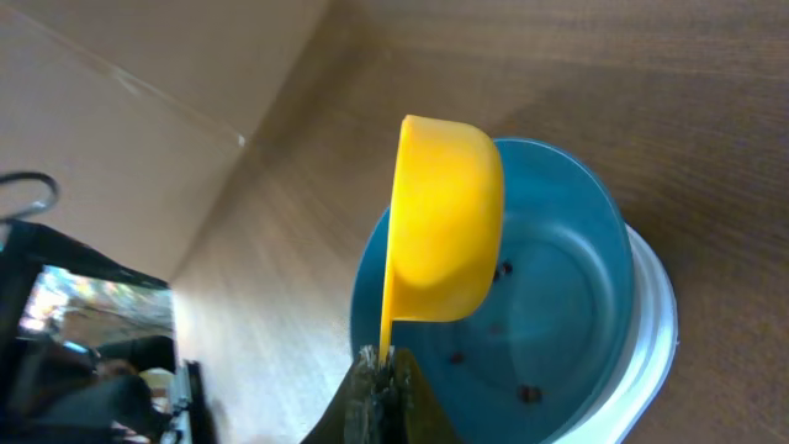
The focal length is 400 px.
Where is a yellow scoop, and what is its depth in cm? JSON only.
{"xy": [448, 190], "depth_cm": 10.1}
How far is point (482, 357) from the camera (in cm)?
25.1
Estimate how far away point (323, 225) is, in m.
0.532
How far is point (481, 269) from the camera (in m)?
0.104
